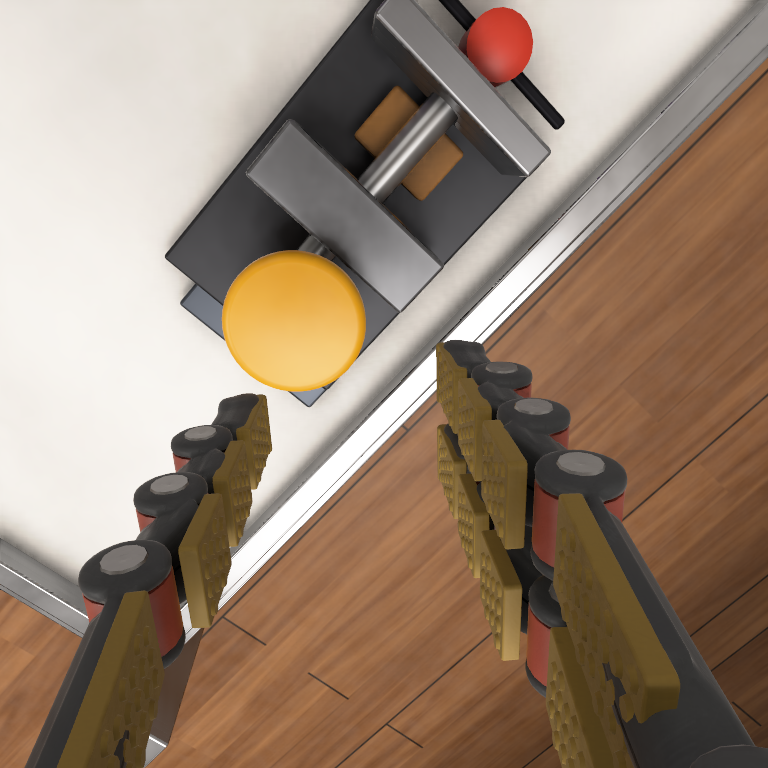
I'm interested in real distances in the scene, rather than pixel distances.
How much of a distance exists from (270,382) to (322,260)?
0.185ft

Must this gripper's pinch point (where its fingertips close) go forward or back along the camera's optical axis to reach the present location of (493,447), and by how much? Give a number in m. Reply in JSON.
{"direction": "back", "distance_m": 0.050}

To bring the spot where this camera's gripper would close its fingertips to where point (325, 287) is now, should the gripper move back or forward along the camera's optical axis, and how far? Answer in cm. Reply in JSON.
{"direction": "forward", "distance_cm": 8.3}

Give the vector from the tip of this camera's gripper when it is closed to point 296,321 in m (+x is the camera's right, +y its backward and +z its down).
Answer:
(-0.028, -0.087, -0.042)

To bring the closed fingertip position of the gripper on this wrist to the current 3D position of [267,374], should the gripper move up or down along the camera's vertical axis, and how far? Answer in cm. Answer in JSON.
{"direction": "up", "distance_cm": 2.1}

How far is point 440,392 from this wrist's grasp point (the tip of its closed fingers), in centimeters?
3.1

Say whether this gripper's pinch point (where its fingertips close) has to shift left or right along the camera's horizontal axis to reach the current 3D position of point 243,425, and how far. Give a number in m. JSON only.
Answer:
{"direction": "left", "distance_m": 0.028}

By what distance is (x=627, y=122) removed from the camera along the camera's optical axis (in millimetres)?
315

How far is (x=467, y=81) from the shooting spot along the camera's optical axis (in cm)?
25.0

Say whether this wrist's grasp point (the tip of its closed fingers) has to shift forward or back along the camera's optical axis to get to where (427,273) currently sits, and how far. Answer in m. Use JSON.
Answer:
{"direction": "forward", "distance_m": 0.108}

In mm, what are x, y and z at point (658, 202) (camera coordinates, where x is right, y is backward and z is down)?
(520, -1172, -344)

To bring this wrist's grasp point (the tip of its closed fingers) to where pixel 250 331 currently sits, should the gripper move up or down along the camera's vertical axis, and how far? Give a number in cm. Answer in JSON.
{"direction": "up", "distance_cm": 3.8}

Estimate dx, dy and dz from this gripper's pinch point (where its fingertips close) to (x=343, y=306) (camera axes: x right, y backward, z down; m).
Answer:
(-0.008, -0.086, -0.049)

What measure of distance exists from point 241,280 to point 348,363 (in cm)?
5.5

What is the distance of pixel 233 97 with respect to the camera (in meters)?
0.302

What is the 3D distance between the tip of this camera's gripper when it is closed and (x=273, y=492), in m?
0.221

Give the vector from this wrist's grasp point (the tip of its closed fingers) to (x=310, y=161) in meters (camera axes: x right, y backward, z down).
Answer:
(-0.022, -0.089, -0.109)

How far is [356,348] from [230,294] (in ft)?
0.183

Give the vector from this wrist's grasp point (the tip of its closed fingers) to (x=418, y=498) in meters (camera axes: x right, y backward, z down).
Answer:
(0.084, -1.192, 0.235)

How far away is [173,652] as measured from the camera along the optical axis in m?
0.109
